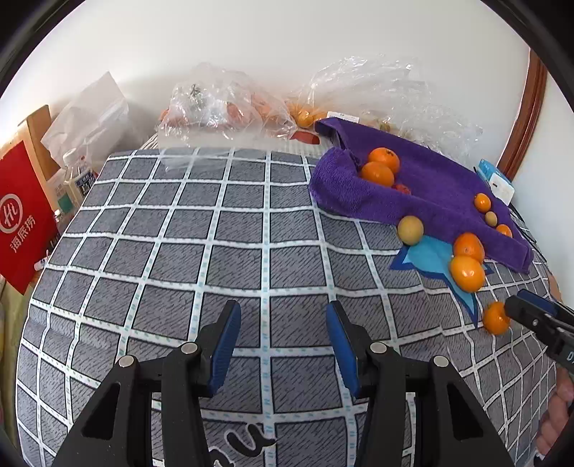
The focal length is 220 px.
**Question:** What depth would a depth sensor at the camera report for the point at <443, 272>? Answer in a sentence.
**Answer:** The point at <443, 272> sits about 169 millimetres away.

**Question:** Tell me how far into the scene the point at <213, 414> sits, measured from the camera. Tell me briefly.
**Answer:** 84 millimetres.

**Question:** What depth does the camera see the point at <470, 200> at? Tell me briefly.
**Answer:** 273 millimetres or so.

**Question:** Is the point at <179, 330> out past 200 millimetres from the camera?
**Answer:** no

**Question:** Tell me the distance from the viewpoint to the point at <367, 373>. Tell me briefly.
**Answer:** Roughly 64 millimetres from the viewpoint.

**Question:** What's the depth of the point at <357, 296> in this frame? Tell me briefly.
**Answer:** 143 millimetres.

